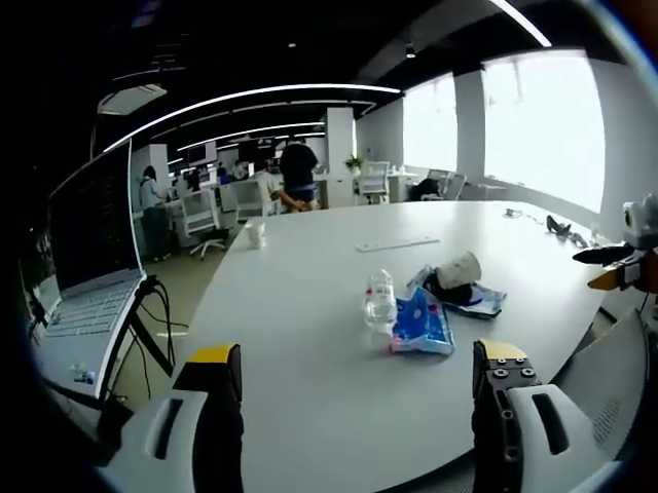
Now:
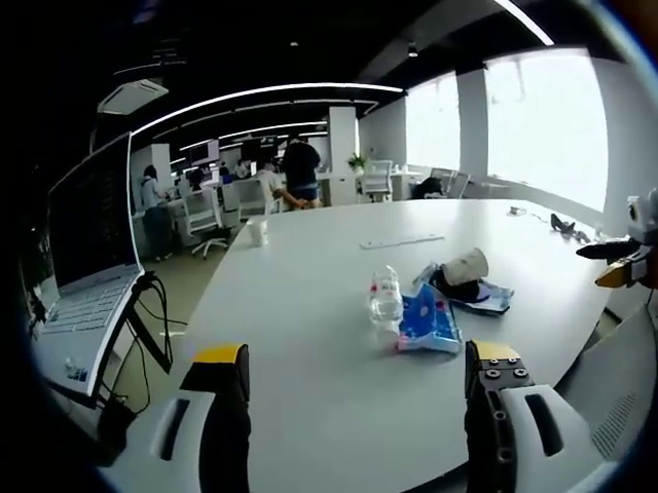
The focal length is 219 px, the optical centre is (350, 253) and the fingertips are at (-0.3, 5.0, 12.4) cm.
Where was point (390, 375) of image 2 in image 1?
[384, 376]
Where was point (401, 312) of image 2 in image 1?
[395, 315]
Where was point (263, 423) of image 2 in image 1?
[259, 421]
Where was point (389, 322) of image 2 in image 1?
[383, 324]
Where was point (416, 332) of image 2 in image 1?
[409, 334]
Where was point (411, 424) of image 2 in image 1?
[404, 422]
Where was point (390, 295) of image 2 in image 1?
[384, 298]
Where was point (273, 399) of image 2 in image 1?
[269, 397]
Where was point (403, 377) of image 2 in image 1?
[397, 378]
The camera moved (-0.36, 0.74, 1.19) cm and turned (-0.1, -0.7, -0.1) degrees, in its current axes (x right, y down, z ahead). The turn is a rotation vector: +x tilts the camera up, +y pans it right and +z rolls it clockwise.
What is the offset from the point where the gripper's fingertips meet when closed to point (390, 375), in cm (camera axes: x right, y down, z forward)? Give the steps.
In image 1: (384, 376)
Lens distortion: too large to triangulate
Estimated depth: about 25.8 cm
Right of the camera: about 5.4 cm
Down from the camera: about 16.4 cm
Offset = (right, down, depth) - fingertips = (5.4, 16.4, 25.8) - (-0.3, 5.0, 12.4) = (5.7, 11.4, 13.4) cm
Between the fingers? no
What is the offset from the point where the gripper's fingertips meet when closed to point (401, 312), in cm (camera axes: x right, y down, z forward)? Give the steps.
In image 1: (395, 315)
Lens distortion: small
With the camera's turn undone = (395, 315) rotated by (0.1, 0.7, 0.1) degrees = (398, 315)
Shift in x = 398 - 401 = -3 px, too small to triangulate
Estimated depth: about 33.7 cm
Right of the camera: about 8.3 cm
Down from the camera: about 9.6 cm
Offset = (right, down, depth) - fingertips = (8.3, 9.6, 33.7) - (-0.3, 5.0, 12.4) = (8.6, 4.6, 21.3) cm
Between the fingers? no
